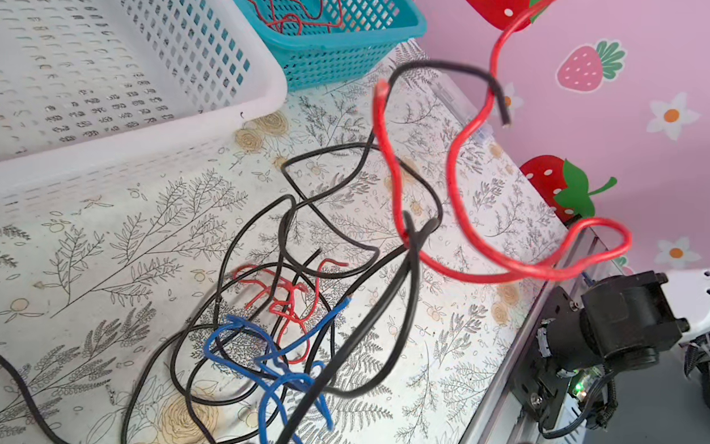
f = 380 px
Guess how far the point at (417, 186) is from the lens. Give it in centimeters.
50.3 cm
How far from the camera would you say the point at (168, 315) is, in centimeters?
29.9 cm
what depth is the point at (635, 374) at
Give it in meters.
0.525 m
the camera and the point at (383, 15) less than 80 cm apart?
yes
